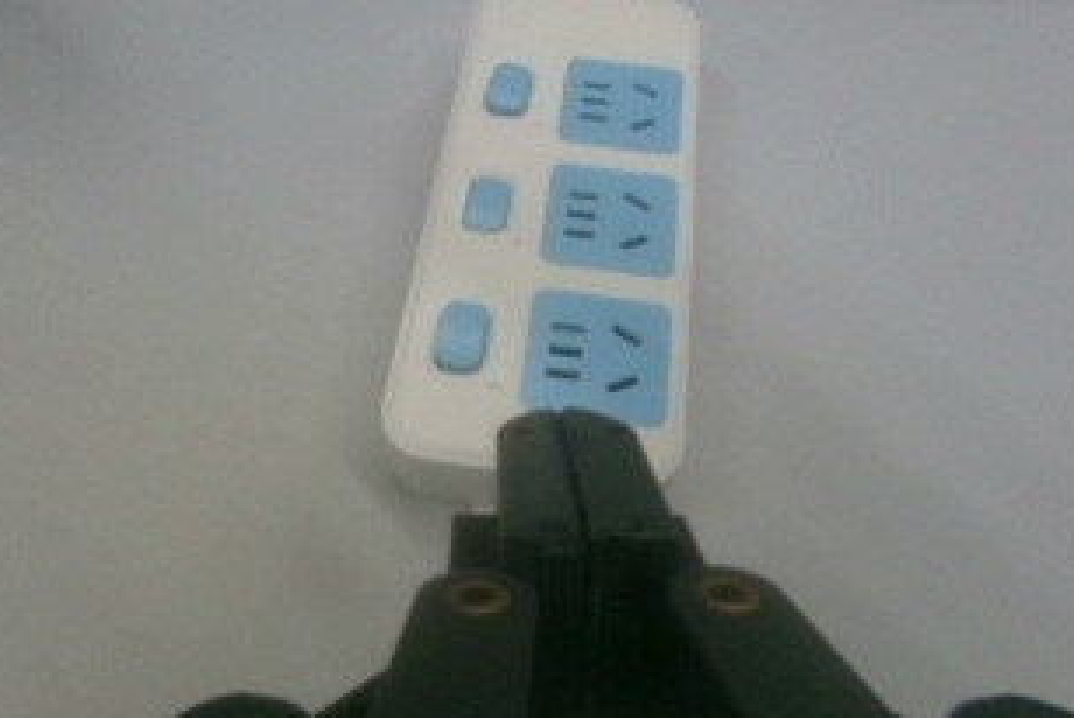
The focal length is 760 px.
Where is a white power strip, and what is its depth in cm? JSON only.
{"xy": [547, 306], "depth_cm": 19.1}
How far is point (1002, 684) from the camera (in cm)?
18.4
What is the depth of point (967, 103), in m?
0.266
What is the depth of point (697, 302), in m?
0.227
